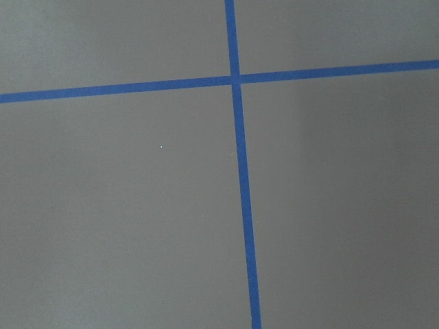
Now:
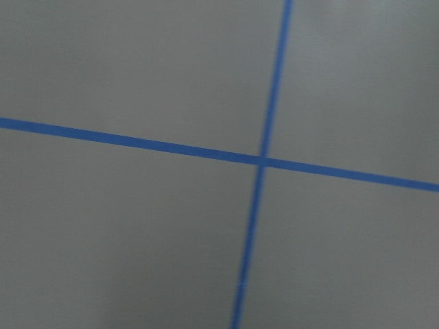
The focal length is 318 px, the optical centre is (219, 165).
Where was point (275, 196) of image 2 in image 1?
out of view
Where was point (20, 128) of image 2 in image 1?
[335, 73]
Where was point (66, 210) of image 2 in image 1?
[390, 139]
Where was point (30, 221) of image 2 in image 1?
[361, 154]
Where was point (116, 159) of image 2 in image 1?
[422, 84]
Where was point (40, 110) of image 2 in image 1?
[348, 53]
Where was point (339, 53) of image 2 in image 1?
out of view
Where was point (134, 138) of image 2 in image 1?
[433, 62]
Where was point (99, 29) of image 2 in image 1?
out of view
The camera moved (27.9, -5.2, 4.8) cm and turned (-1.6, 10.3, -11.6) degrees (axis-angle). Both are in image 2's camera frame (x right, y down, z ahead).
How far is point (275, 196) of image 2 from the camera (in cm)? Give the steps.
Match in image 1: out of view, so can't triangulate
Estimated depth ≈ 36.6 cm
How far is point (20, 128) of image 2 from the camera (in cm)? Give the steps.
Match in image 1: (335, 73)
Lens distortion: small
Corrected for the turn = (335, 73) rotated by (1.6, -10.3, 11.6) degrees = (290, 87)
Parallax in x = 290 − 20 = 270 px
Pixels from centre = 290 − 219 = 71 px
Depth = (focal length × move right − pixels from centre × move ahead) / parallax = (318 × 27.9 − 71 × 4.8) / 270 = (8872.2 − 340.8) / 270 = 8531.4 / 270 = 31.6 cm
